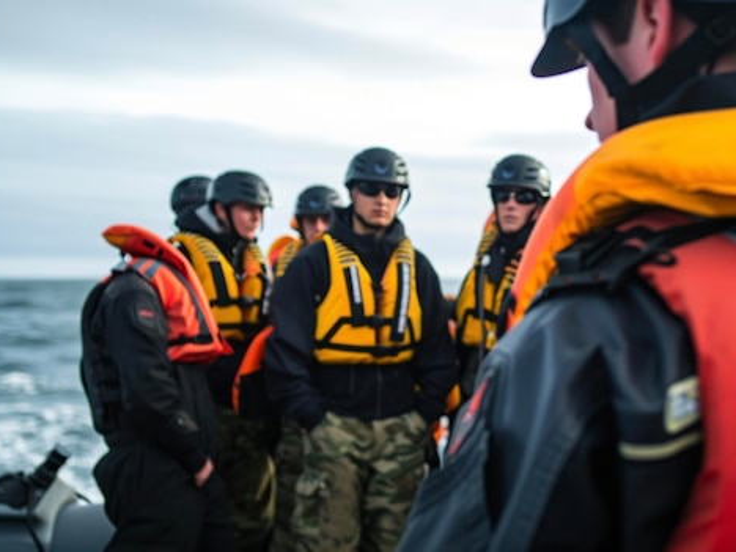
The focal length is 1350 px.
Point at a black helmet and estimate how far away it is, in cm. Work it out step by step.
Location: (378, 167)
Edge pixels: (349, 167), (406, 169)
Span in pixels = √((406 - 349)² + (169 - 167)²) = 57 px
Actual span ≈ 18.9 cm
Distance = focal length × actual span / span in pixels = 1350 × 18.9 / 57 = 447.6 cm
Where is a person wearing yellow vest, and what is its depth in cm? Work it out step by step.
Location: (496, 258)
Edge pixels: (461, 400), (527, 158)
Span in pixels = √((527 - 461)² + (400 - 158)²) = 251 px
Actual span ≈ 89.5 cm
Distance = focal length × actual span / span in pixels = 1350 × 89.5 / 251 = 481.4 cm
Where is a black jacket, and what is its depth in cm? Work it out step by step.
Location: (354, 379)
Edge pixels: (291, 261), (428, 420)
Span in pixels = √((428 - 291)² + (420 - 261)²) = 210 px
Actual span ≈ 65.8 cm
Distance = focal length × actual span / span in pixels = 1350 × 65.8 / 210 = 423.0 cm
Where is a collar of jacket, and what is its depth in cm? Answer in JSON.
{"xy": [733, 175], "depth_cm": 176.6}
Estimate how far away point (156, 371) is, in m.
3.76
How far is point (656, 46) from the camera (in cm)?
187.1
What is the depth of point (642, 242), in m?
1.82
